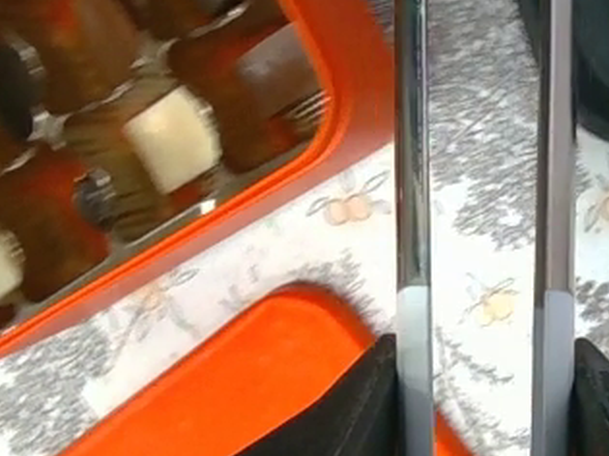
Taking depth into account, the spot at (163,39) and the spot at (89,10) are 30 mm apart.
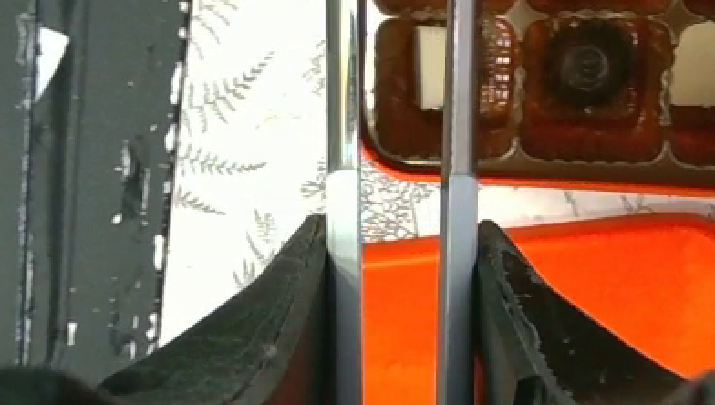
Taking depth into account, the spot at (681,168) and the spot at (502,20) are 70 mm apart.
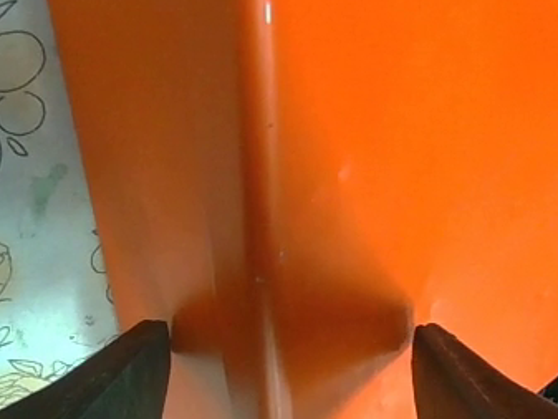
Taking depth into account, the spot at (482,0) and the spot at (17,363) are 120 mm apart.
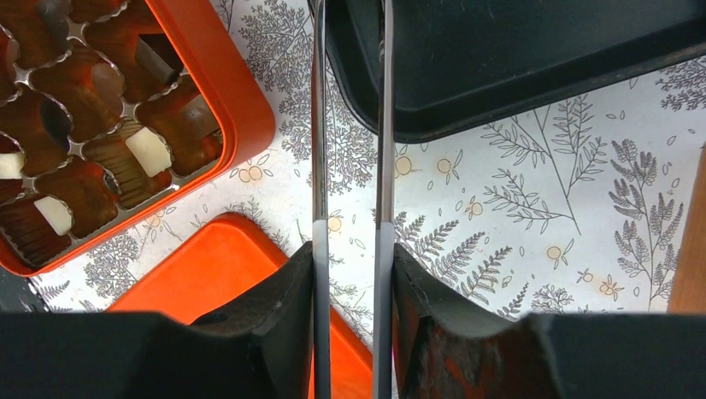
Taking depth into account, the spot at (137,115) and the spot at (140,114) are 2 mm apart.
